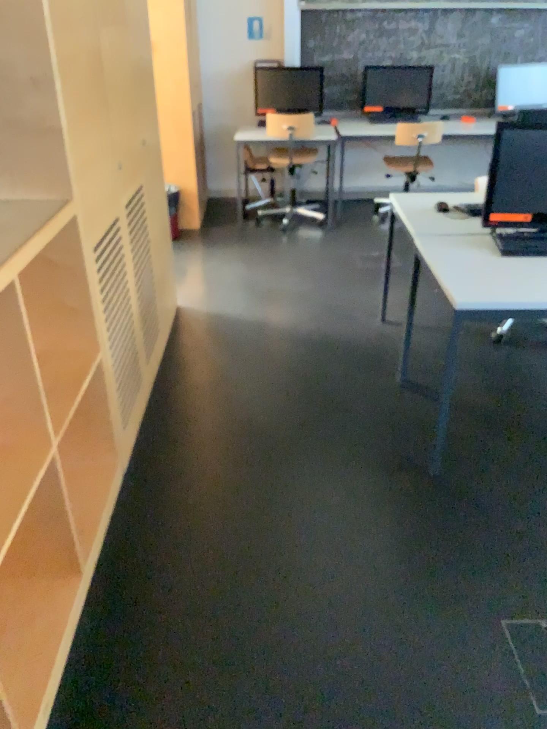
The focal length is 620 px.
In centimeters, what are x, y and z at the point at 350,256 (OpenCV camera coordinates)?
(58, -75, 461)

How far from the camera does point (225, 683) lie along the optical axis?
1.62m

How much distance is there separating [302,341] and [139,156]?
126cm

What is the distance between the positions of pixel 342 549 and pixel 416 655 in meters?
0.42

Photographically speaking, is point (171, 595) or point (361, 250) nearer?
point (171, 595)

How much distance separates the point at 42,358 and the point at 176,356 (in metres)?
1.34

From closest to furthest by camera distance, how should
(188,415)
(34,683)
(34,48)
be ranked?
(34,683)
(34,48)
(188,415)

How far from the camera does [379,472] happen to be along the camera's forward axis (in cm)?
239

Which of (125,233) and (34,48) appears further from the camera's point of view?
(125,233)

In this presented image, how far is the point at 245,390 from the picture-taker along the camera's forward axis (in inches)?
116

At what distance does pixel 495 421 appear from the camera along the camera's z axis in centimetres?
268

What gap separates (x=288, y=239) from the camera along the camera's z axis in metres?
4.98

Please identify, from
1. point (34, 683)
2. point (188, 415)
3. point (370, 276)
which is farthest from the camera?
point (370, 276)

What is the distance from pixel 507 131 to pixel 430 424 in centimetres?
122

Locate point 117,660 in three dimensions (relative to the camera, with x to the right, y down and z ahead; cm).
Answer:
(-43, 83, 169)

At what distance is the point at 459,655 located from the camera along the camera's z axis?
1.70 m

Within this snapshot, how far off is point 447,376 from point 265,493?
31.1 inches

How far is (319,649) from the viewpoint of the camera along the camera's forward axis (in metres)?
1.71

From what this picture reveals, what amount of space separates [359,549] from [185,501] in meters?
0.65

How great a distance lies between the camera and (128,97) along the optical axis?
8.63ft

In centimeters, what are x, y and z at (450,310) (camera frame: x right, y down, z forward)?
(59, -15, 205)

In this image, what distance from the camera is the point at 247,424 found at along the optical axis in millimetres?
2686

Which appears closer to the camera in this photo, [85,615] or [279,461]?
[85,615]
